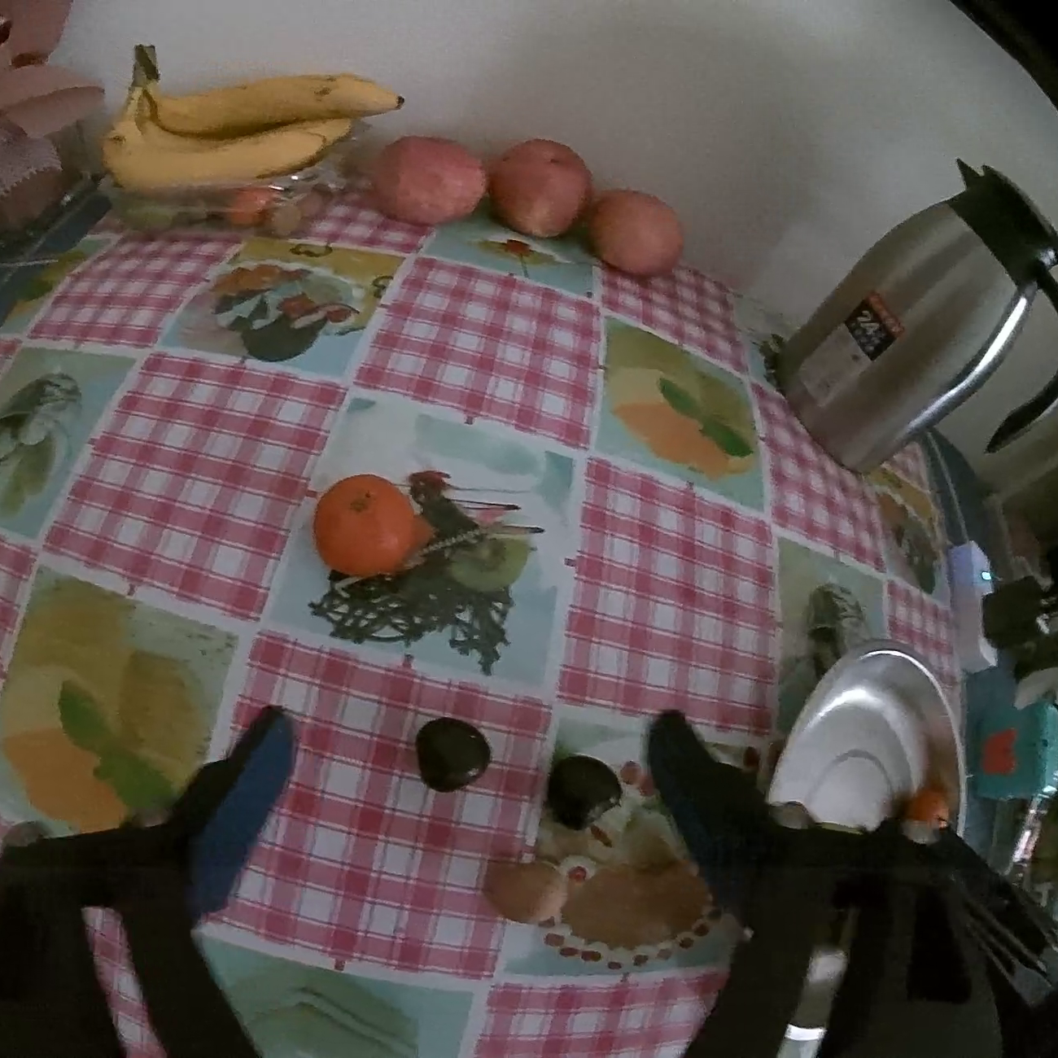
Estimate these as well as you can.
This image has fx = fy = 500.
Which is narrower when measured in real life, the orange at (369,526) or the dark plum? dark plum
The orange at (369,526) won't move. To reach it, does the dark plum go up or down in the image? up
